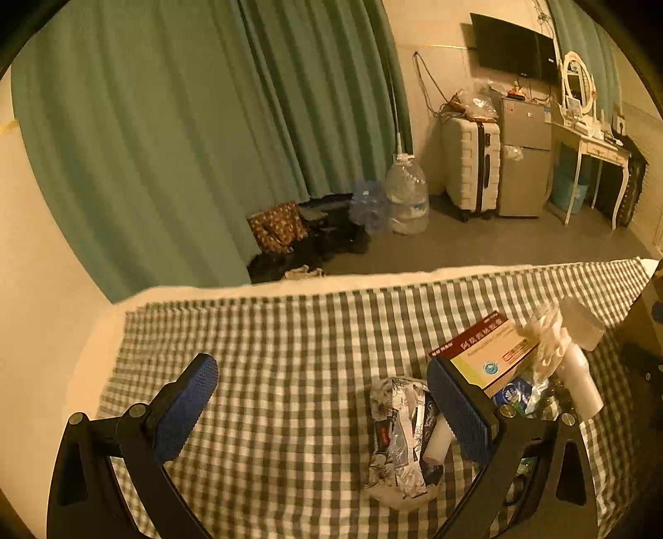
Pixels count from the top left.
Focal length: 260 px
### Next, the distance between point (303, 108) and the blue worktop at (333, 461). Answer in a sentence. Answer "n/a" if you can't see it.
n/a

### Where in the image do you see the checked worktop, and how far from the camera (in centimeters)? Answer "n/a" if you can't see it.
(290, 353), 31.1 cm

